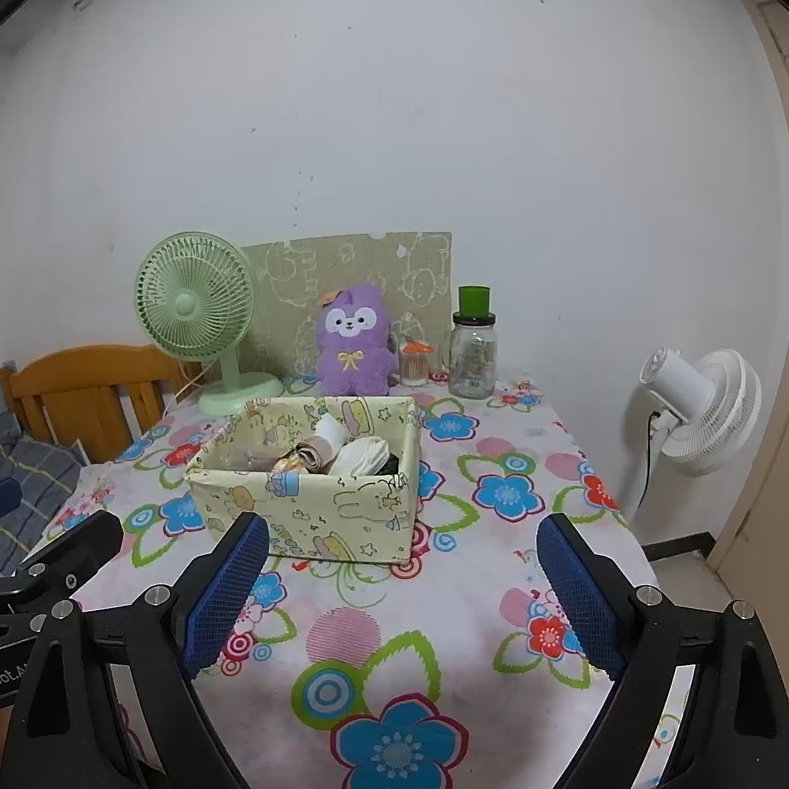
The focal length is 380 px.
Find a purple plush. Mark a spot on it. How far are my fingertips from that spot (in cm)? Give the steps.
Where the fingertips would meet: at (404, 519), depth ≈ 12.9 cm
Purple plush: at (355, 360), depth ≈ 62.2 cm
Ahead = object depth - fingertip depth = 62.2 - 12.9 = 49.3 cm
Right of the fingertips ≈ -7.8 cm
Down from the fingertips ≈ -13.0 cm
Distance = √(ahead² + right² + down²) = √(49.3² + (-7.8)² + (-13.0)²) = 51.6 cm
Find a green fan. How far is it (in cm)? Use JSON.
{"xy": [193, 283], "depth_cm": 47.6}
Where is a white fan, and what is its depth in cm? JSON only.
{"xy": [709, 401], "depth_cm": 55.7}
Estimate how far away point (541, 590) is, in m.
0.28
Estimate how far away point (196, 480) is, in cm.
27.8
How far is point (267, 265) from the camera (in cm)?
67.9
